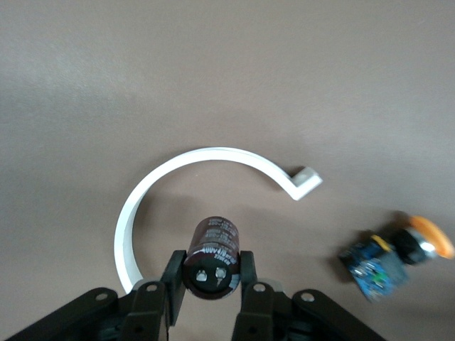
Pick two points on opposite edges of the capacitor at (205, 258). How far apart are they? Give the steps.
Real size ~ 2.7 cm
Edge pixels: (186, 258), (239, 258)
Size in the image = 239 - 186 = 53 px
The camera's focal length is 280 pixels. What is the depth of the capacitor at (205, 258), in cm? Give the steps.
Depth = focal length * real size / size in the image = 280 * 2.7 / 53 = 14.3 cm
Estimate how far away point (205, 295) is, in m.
0.139
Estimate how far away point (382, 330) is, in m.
0.264
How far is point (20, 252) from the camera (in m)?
0.233
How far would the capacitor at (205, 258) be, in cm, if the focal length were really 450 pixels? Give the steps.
Depth = focal length * real size / size in the image = 450 * 2.7 / 53 = 22.9 cm
